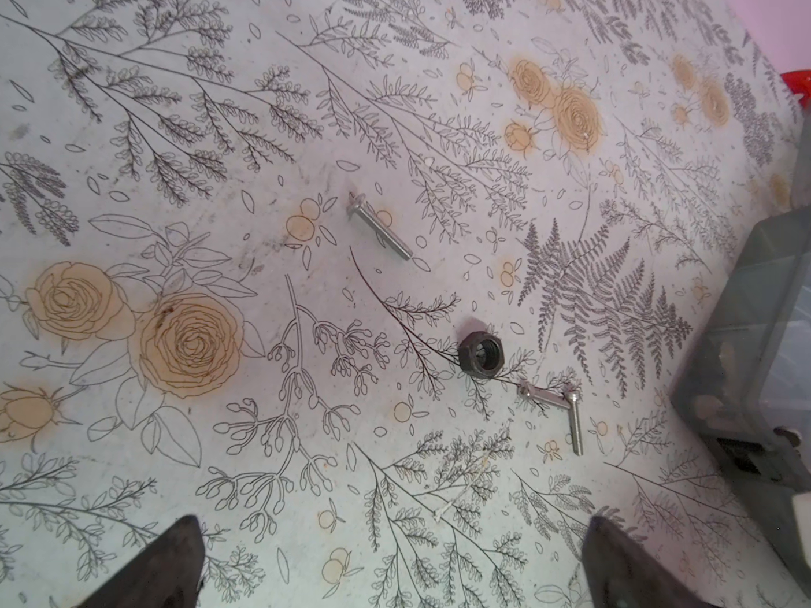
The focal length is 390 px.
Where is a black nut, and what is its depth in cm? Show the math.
Location: (482, 347)
Edge pixels: (458, 354), (503, 354)
Size in pixels = 503 - 458 = 45 px
Physical size ≈ 2.4 cm
Depth = focal length * physical size / size in pixels = 390 * 2.4 / 45 = 20.8 cm
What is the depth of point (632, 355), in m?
0.254
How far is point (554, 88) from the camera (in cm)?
25.4
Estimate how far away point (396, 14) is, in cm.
21.2
